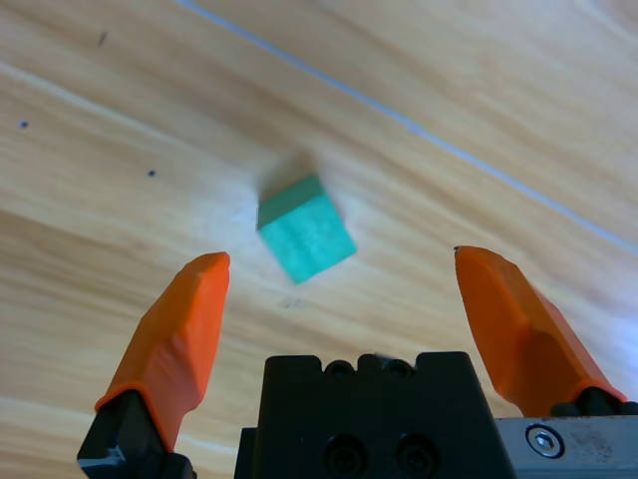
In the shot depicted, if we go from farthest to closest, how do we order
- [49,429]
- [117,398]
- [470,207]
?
[49,429] > [470,207] > [117,398]

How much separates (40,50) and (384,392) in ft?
0.75

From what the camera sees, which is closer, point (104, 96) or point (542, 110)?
point (104, 96)

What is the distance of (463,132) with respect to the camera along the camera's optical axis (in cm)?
23.7

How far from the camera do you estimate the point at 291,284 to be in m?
0.27

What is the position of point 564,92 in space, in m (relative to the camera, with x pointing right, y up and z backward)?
(0.149, 0.091, -0.235)

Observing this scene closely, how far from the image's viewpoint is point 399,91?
0.22 m

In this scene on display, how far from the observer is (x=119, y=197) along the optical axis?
22.7 centimetres

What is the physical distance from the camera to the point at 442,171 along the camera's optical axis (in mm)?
246

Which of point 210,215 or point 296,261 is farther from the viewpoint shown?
point 210,215

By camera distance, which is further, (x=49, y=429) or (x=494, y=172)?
(x=49, y=429)

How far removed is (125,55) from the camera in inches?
7.82

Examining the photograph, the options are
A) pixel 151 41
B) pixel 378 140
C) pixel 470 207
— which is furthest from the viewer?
pixel 470 207

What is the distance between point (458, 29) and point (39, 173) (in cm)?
24.5

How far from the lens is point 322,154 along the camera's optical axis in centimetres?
23.2

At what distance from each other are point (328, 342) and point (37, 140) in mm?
219

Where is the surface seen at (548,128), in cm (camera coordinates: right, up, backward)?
(14.4, 7.1, -24.2)

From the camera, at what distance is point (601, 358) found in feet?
1.09

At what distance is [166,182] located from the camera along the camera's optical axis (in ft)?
0.74

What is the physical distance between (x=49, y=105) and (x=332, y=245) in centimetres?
16.6

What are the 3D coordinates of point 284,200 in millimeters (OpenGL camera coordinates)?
(-19, 24, -221)

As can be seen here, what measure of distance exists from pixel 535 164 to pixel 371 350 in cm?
17.2

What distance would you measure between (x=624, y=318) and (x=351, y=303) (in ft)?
0.76
